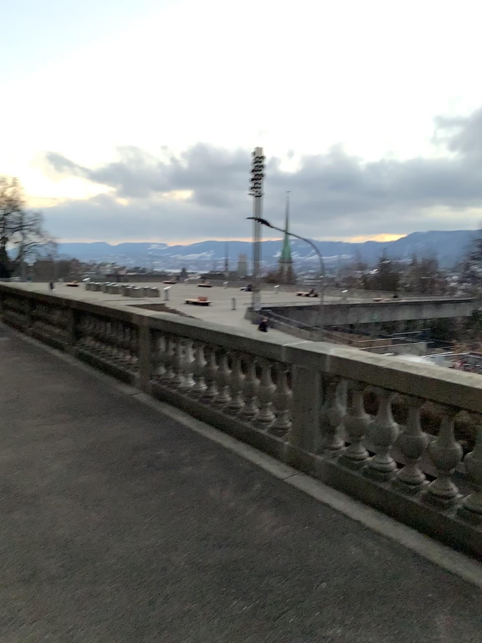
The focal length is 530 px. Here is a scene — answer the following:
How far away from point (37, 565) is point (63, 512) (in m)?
0.66

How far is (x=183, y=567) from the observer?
3059 mm

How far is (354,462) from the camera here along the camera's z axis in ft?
13.5

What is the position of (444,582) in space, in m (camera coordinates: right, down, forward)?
(1.16, 1.52, 3.03)

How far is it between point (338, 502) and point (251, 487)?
69 centimetres

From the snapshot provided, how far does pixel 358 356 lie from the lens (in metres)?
4.00

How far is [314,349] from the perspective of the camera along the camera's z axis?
4.30 meters

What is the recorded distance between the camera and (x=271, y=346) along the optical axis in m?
4.77

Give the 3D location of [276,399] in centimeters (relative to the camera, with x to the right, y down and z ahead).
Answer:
(33, 77, 485)

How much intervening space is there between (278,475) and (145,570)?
5.62 ft

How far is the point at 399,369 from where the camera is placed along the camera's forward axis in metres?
3.64

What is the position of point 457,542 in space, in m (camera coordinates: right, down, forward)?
(1.35, 1.42, 3.33)

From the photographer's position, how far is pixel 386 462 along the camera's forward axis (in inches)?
149

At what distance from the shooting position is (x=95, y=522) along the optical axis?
11.6 feet

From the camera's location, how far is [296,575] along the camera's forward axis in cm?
304

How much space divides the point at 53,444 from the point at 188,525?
191 centimetres
